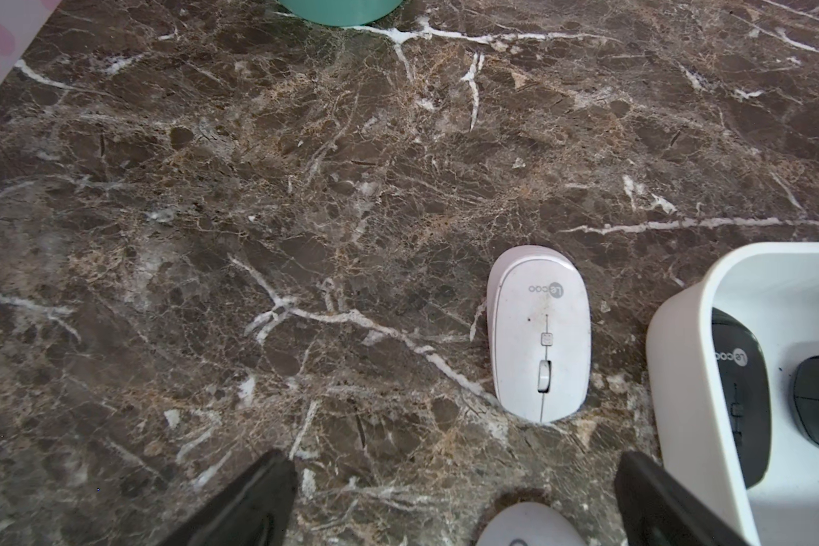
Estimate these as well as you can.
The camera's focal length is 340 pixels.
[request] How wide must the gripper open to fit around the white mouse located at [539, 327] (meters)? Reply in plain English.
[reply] The white mouse located at [539, 327] is approximately 0.058 m in width.
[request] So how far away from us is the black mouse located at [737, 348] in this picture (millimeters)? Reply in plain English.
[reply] The distance between the lens and the black mouse located at [737, 348] is 190 mm.
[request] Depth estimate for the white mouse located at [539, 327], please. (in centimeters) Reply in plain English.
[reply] Relative to the camera, the white mouse located at [539, 327] sits at a depth of 19.0 cm.
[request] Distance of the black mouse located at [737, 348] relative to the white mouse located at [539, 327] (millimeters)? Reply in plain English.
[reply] The black mouse located at [737, 348] lies at a distance from the white mouse located at [539, 327] of about 111 mm.
